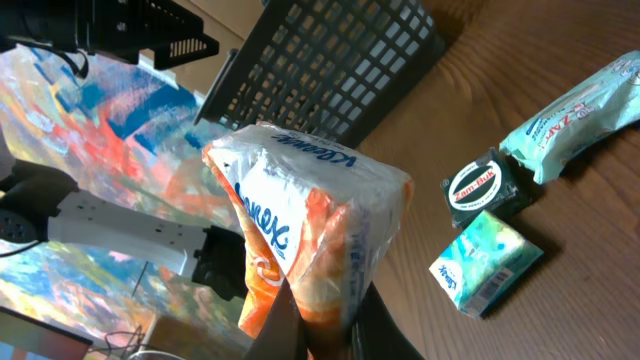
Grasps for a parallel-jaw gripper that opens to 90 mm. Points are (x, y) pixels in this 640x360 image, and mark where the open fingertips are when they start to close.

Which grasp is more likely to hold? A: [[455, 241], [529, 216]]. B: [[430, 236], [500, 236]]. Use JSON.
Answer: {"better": "A", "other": "finger_hits_object"}

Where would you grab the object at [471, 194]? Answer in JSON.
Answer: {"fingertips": [[450, 232], [533, 215]]}

